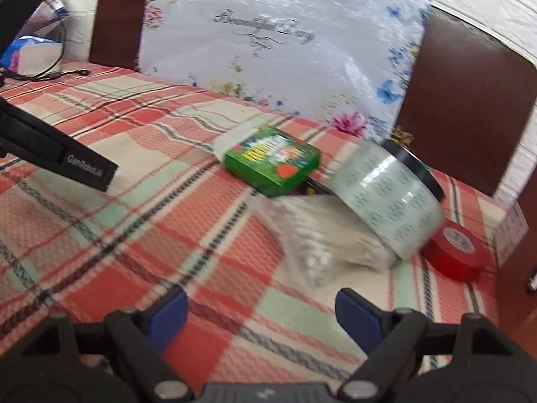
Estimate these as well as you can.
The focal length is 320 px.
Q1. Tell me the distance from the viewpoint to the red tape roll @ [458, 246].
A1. 9.7 inches or so.

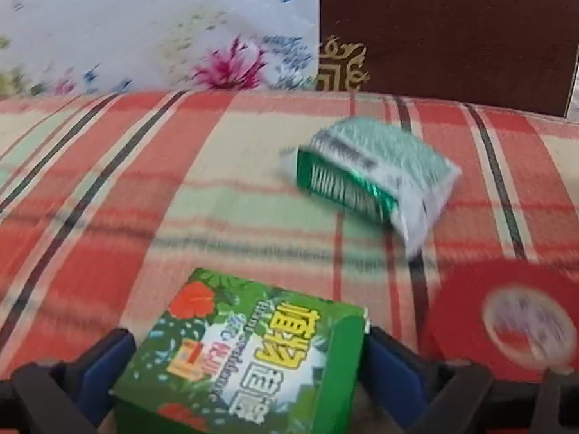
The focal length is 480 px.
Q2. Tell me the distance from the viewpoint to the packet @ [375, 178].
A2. 7.4 inches or so.

